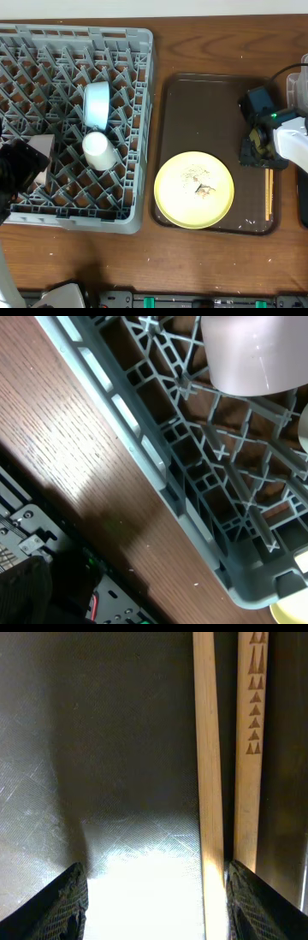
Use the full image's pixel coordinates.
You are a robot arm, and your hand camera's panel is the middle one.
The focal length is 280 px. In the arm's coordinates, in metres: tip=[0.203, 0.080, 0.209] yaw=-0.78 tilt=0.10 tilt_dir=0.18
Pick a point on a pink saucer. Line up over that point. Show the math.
Pink saucer: pixel (287, 350)
Where the gripper would land: (164, 430)
Offset right in the image: about 0.068 m
Offset up in the image: about 0.072 m
Image right, in the arm's axes = (cos(yaw), sin(yaw)) = (cos(-0.78), sin(-0.78)) = (0.711, -0.703)
Image up, in the arm's axes = (-sin(yaw), cos(yaw)) = (0.703, 0.711)
Move = offset right * image right + offset up * image up = 0.068 * (0.711, -0.703) + 0.072 * (0.703, 0.711) = (0.099, 0.003) m
New position = tip + move = (0.203, 0.080) + (0.099, 0.003) = (0.302, 0.083) m
Length of the move = sqrt(0.099^2 + 0.003^2) = 0.099 m
Lined up already (within 0.02 m)? 0.099 >= 0.02, so no
